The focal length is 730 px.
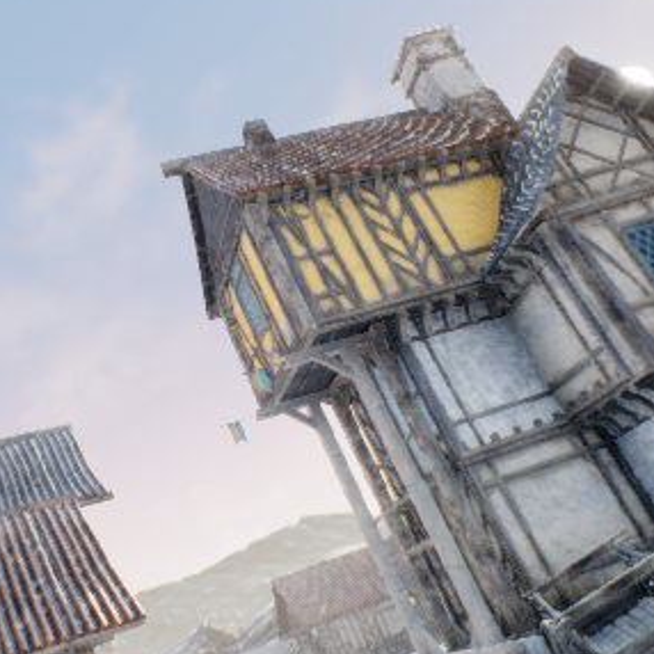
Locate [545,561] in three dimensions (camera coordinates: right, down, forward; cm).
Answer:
(351, 397, 1335)

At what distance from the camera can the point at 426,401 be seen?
14.3m

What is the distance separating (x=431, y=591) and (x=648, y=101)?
1035 centimetres

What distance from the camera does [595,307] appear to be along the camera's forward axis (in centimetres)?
1344

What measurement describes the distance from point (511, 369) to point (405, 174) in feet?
14.9

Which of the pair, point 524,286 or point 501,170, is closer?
point 524,286

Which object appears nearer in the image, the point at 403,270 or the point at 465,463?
the point at 465,463

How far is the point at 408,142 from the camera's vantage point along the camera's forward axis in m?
17.1

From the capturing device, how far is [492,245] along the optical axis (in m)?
15.7

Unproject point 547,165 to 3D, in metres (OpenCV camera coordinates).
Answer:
(3.65, -2.80, 13.83)

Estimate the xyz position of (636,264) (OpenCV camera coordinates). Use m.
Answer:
(5.09, -1.06, 13.90)

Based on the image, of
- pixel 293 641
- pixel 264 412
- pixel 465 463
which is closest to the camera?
pixel 465 463

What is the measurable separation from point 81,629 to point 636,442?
10227mm

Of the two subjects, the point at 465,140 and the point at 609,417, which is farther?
the point at 465,140

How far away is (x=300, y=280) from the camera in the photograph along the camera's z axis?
14072mm

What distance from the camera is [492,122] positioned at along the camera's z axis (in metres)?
18.0

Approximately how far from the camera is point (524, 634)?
41.9 ft

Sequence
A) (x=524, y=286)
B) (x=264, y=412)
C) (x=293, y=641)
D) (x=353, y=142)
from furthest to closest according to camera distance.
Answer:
(x=293, y=641) > (x=353, y=142) > (x=264, y=412) > (x=524, y=286)

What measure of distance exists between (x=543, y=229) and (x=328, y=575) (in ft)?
111

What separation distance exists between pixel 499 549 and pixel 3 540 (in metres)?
9.04

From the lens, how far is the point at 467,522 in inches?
533

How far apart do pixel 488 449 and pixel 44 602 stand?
8310 mm

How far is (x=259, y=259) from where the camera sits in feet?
48.1
